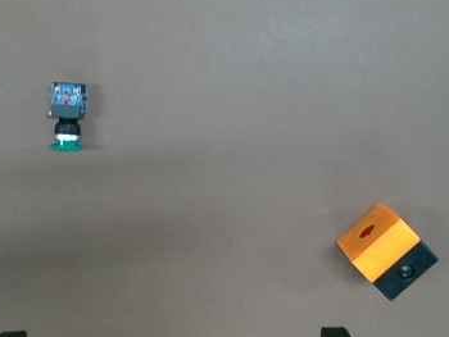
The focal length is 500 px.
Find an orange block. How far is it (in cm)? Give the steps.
Location: (380, 238)
Opposite edges: (352, 264), (402, 219)
Size in the image = √((402 - 352)² + (264 - 219)²) = 67 px
Real size ≈ 7.2 cm
Depth = focal length · real size / size in the image = 500 · 7.2 / 67 = 53.7 cm
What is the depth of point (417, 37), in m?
0.57
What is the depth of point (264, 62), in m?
0.58
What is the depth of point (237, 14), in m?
0.57
